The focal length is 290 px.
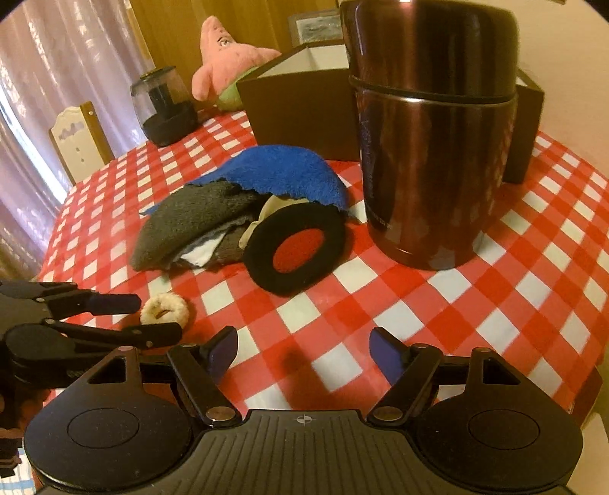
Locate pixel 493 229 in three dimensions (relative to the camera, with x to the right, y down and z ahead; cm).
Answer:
(17.4, -3.1, 22.1)

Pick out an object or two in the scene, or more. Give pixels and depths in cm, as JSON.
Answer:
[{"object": "tall dark metal flask", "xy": [431, 133], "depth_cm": 13.0}, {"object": "chair", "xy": [79, 137], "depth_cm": 74.5}]

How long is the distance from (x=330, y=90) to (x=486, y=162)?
0.188 meters

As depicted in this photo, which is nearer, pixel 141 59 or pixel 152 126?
pixel 152 126

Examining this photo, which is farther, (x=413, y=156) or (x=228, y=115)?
(x=228, y=115)

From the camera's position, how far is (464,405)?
0.196 ft

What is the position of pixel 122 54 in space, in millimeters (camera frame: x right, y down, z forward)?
(-868, -995, 874)

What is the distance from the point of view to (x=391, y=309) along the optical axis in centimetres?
20.0

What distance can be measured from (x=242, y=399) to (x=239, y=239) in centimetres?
14.0

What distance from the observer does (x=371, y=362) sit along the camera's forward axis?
18.0 centimetres

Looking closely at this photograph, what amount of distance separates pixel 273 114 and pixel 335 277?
0.212 meters

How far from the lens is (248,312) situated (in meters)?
0.226

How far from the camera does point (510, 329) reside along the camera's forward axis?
164 millimetres

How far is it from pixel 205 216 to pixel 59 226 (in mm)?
463

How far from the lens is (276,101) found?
0.290 meters

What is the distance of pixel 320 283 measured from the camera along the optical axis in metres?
0.228

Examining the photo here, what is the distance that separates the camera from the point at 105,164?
80.5cm

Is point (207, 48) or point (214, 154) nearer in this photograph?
point (214, 154)
